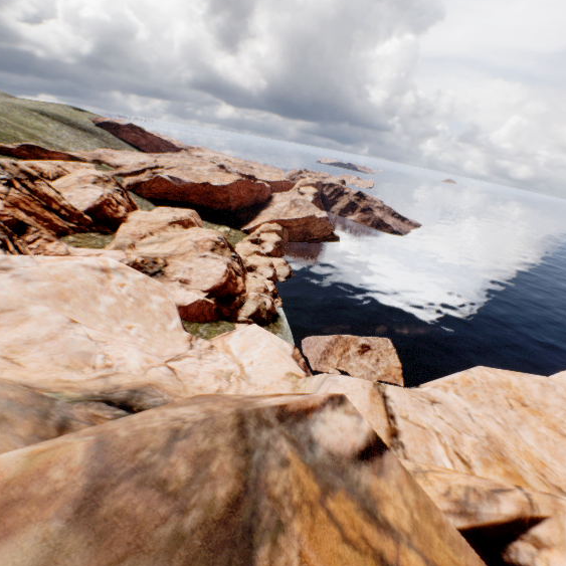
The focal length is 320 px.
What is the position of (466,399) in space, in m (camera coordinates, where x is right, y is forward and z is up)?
(7.03, 11.85, -4.48)

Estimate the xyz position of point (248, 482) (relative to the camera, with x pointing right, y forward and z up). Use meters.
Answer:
(-0.36, 3.45, -2.17)

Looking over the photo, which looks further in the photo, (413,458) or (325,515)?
(413,458)

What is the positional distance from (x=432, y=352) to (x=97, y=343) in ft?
158

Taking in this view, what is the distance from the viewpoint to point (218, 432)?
3917mm

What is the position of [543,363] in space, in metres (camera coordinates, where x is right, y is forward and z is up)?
(42.16, 49.90, -13.13)

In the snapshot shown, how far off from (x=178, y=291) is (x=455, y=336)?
45.2m

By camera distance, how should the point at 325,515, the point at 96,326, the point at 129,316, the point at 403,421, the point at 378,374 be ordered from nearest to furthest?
the point at 325,515, the point at 403,421, the point at 96,326, the point at 129,316, the point at 378,374

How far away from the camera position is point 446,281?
7513 cm

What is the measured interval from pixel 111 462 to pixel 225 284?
40.6m

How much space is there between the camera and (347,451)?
14.2 feet

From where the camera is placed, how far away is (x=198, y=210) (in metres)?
79.5

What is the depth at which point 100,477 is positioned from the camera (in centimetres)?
338

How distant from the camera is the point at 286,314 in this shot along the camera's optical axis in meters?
51.8

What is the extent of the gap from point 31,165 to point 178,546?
7023 centimetres

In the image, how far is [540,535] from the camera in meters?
5.28

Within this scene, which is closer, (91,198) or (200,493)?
(200,493)

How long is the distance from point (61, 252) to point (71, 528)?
45514 mm

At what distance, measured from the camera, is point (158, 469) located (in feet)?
11.3

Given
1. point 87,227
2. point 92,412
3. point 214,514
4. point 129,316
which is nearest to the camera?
point 214,514

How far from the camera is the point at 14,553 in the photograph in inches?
108

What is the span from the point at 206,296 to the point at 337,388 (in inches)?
1391

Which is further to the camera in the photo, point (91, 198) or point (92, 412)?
point (91, 198)
